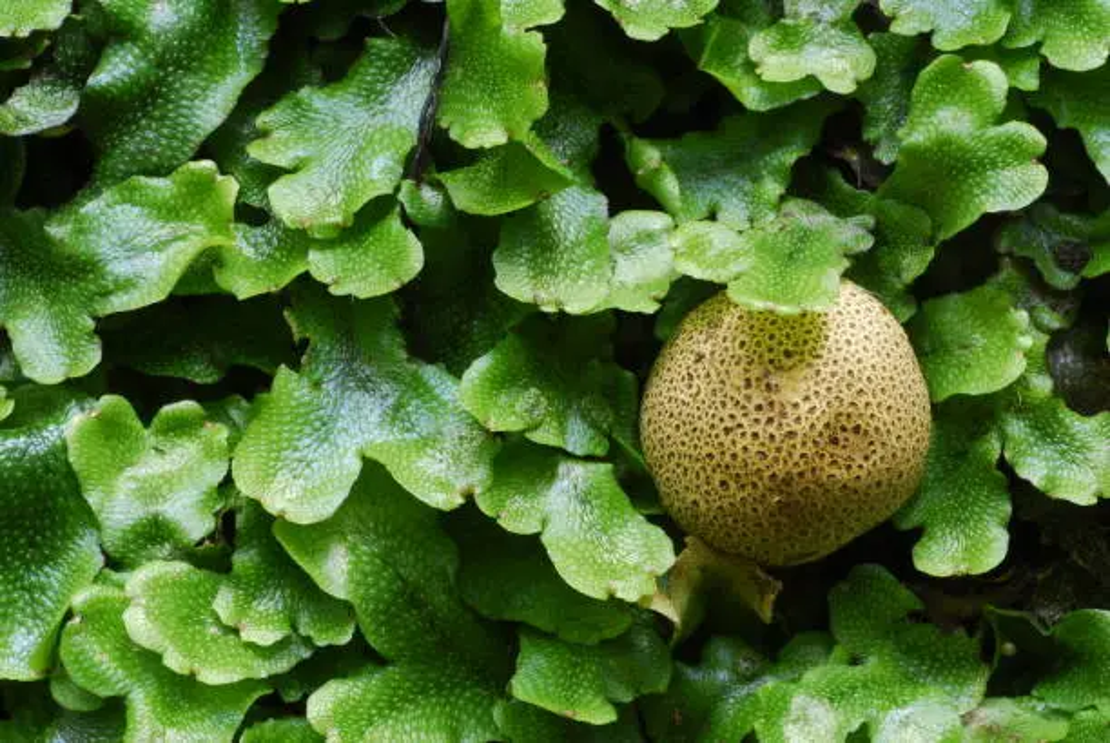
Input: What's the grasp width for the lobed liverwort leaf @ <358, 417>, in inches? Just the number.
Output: 0.9
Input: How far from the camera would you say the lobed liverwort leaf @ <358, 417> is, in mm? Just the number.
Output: 194
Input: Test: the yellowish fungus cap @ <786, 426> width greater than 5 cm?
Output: no
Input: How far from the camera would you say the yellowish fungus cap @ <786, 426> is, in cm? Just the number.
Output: 18.5
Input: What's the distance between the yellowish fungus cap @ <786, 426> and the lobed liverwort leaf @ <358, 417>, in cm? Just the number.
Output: 4.2
